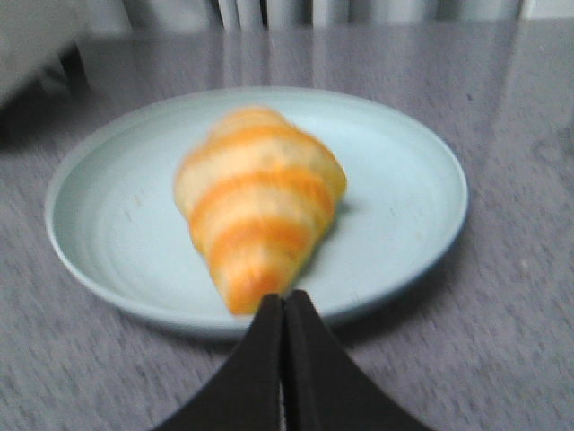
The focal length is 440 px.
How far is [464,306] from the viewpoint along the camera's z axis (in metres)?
0.18

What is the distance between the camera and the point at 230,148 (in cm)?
19.9

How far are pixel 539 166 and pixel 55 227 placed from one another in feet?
0.88

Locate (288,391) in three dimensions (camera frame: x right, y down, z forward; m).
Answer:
(0.000, 0.039, 0.093)

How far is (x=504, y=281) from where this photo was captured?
192mm

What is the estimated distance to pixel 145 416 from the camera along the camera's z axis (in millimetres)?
148

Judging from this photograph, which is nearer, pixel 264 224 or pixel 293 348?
pixel 293 348

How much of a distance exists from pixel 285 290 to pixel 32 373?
99mm

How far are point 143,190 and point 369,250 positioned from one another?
13.5cm

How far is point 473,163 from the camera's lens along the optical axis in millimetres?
274

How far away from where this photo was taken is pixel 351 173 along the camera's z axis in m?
0.26

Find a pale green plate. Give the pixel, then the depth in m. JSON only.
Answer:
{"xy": [395, 179], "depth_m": 0.252}

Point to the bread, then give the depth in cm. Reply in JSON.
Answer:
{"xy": [261, 202], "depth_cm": 18.4}

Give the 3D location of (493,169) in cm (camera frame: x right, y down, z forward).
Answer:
(12.3, -2.2, 26.8)

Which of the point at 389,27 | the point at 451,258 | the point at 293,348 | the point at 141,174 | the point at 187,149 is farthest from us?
the point at 389,27

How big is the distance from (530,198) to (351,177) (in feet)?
0.32

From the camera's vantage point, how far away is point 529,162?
27.4 cm

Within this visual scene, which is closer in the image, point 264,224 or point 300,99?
point 264,224

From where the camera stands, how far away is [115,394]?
155 mm
